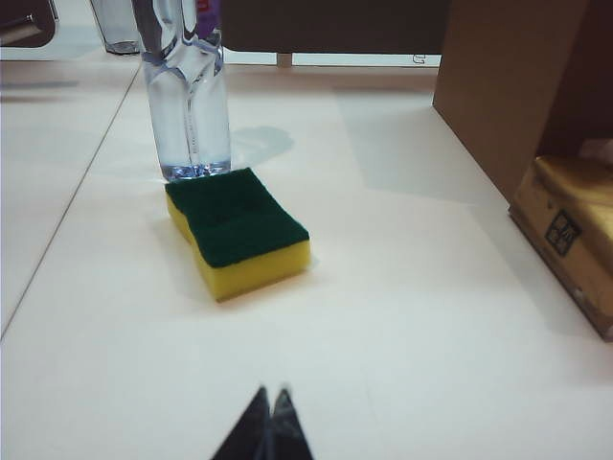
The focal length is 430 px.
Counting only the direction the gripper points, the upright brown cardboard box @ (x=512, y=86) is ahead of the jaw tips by 321 mm.
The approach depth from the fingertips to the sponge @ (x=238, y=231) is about 187 mm.
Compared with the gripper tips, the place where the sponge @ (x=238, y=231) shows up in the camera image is higher.
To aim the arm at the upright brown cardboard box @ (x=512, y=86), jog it 174 mm to the right and 7 mm up.
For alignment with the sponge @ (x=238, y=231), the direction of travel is left.
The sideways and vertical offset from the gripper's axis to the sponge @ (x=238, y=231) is 44 mm to the left and 61 mm down.
